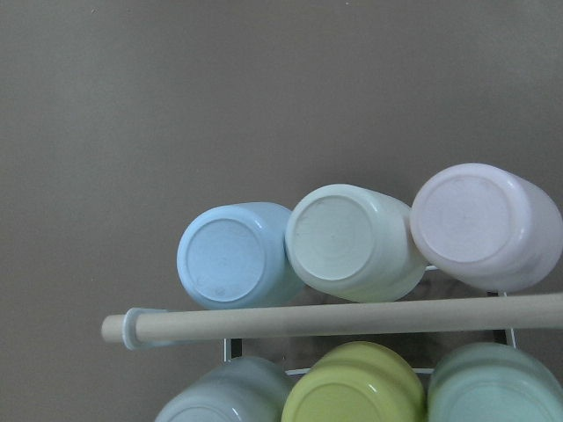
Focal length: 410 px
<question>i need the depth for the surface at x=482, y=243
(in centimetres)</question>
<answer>19.6 centimetres</answer>
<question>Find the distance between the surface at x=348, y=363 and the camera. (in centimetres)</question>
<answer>20.3 centimetres</answer>
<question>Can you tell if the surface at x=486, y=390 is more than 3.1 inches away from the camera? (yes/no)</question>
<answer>yes</answer>
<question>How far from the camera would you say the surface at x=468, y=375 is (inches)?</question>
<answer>7.3 inches</answer>
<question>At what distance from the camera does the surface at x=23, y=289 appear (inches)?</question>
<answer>16.0 inches</answer>
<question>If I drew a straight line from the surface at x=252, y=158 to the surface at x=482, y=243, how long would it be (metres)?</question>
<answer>0.250 metres</answer>
